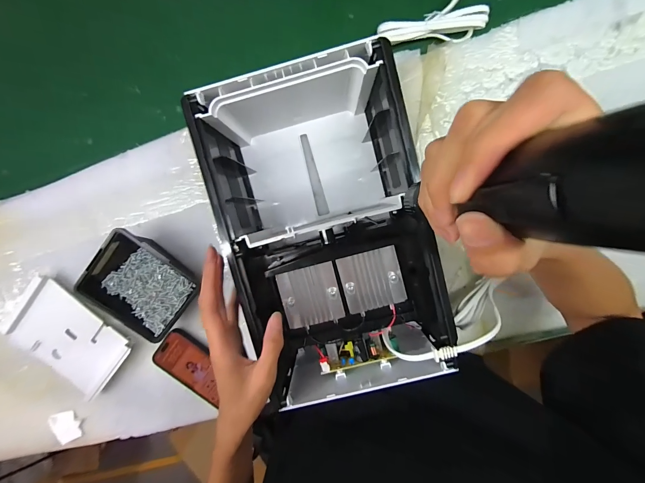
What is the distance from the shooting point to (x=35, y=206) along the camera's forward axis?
0.445m

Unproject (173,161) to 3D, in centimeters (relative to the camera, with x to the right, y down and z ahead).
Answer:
(-23.1, -12.5, 45.0)

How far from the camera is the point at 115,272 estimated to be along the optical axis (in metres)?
0.437

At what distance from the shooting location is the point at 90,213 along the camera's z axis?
0.460 metres

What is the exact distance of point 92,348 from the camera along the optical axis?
1.522 ft

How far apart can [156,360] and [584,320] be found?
22.62 inches

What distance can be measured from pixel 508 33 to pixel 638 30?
151mm

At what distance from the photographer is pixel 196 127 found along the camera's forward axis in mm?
287

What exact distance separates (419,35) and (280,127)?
0.739ft

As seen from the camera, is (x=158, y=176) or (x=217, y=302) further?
(x=158, y=176)

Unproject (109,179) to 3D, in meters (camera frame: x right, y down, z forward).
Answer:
(-0.334, -0.097, 0.453)

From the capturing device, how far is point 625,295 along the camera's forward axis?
0.294 metres

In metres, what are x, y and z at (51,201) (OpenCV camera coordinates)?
(-0.417, -0.061, 0.445)

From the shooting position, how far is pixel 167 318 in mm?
431

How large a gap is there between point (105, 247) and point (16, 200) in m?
0.202

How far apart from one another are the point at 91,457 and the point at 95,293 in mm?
850

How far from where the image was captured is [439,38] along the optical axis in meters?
0.389

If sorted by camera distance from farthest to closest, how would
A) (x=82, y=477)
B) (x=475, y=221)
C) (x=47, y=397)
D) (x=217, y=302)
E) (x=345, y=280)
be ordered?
(x=82, y=477), (x=47, y=397), (x=345, y=280), (x=217, y=302), (x=475, y=221)

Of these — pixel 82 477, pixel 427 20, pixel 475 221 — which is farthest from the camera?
pixel 82 477

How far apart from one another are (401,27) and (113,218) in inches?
20.37

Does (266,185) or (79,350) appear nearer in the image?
(266,185)

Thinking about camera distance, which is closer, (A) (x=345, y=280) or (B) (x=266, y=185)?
(A) (x=345, y=280)

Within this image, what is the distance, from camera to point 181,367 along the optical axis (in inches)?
18.26
